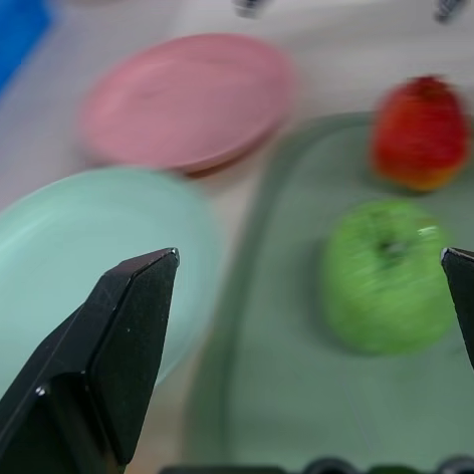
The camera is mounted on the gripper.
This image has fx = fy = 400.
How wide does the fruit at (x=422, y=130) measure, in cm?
5.7 centimetres
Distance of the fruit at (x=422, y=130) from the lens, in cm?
23.2 centimetres
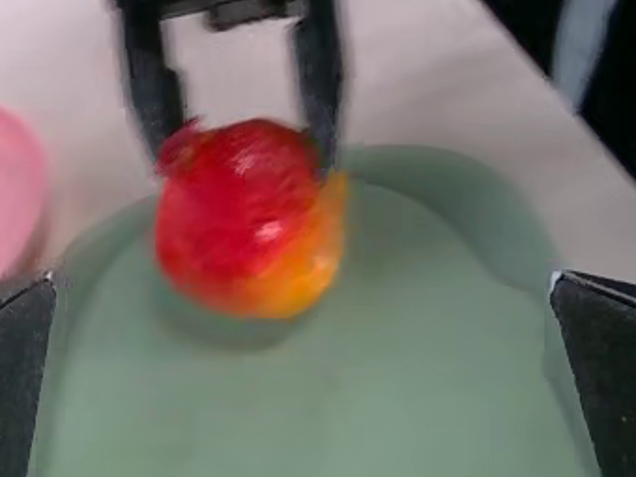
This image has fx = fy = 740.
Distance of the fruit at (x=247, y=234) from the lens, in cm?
24.2 centimetres
